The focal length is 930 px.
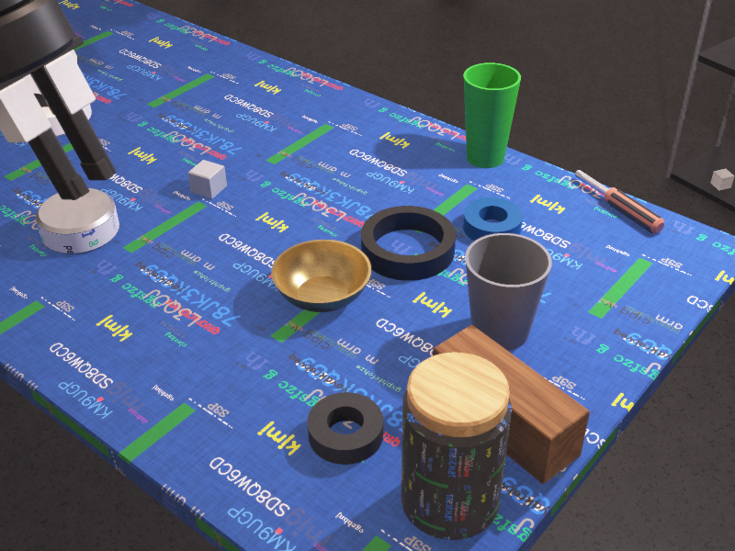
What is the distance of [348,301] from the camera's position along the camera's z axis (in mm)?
914

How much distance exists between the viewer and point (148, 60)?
4.487 ft

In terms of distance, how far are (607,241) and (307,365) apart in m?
0.371

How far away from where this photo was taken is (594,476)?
161.3cm

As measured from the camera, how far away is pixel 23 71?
602 millimetres

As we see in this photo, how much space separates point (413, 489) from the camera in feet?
2.330

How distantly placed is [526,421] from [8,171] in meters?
0.733

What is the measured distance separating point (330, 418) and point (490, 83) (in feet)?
1.647

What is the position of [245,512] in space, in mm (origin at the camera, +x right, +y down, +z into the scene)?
(-98, 192, 755)

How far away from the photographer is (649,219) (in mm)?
1025

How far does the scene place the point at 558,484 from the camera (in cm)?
77.3

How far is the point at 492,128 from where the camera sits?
3.595ft

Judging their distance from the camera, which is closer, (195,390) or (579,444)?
(579,444)

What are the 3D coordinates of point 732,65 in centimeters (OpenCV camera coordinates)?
(80.6, -46.3, 206.0)

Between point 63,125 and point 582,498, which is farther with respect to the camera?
point 582,498

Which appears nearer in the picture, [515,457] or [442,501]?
[442,501]

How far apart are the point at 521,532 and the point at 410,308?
27.8 centimetres
